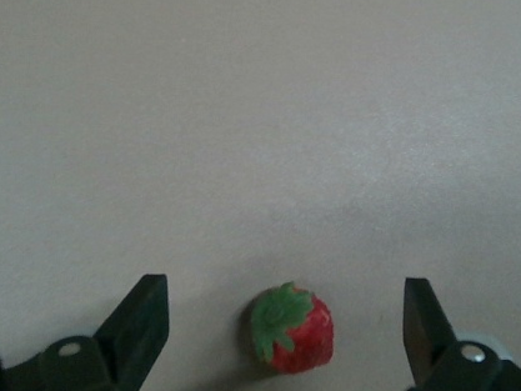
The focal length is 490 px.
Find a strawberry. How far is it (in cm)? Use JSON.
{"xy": [291, 320], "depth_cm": 17.6}
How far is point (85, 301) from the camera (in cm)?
18.1
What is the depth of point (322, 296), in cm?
20.5
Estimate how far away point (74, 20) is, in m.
0.208
